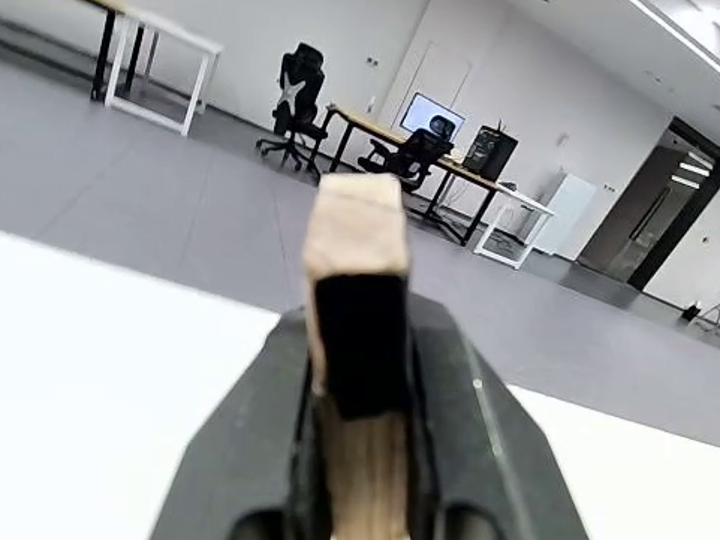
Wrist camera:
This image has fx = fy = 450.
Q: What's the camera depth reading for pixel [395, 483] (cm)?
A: Roughly 7 cm.
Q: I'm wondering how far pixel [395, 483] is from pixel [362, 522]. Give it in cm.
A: Roughly 1 cm.
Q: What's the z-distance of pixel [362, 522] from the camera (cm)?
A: Roughly 8 cm.
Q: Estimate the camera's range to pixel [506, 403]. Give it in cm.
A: Roughly 7 cm.
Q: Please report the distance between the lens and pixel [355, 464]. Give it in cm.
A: Roughly 7 cm.
